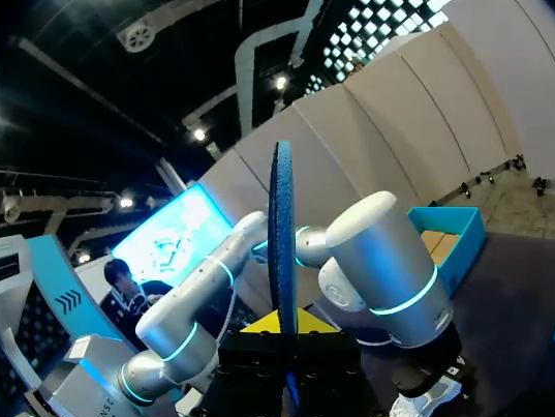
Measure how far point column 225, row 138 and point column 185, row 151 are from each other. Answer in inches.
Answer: I get 44.8 in.
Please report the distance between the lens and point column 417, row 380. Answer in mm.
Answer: Approximately 174 mm.
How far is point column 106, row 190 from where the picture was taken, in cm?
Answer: Roughly 425.7 cm from the viewpoint.
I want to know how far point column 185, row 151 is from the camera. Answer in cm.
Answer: 533.4 cm.
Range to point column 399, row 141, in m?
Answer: It's about 2.102 m away.
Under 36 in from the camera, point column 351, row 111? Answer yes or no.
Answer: No
